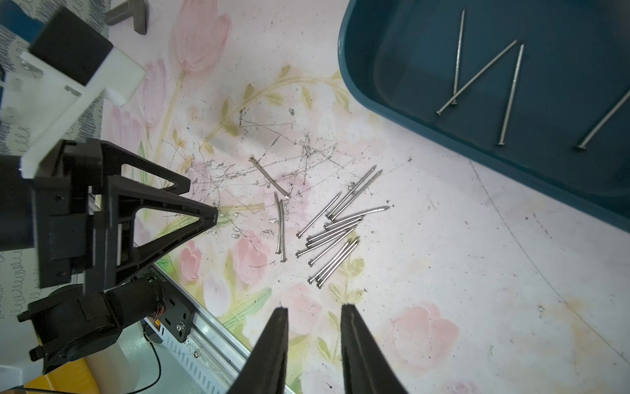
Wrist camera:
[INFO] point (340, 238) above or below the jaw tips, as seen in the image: Above
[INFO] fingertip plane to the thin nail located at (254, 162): 21.5 cm
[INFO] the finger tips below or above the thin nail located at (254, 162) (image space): Below
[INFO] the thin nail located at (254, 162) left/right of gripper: Left
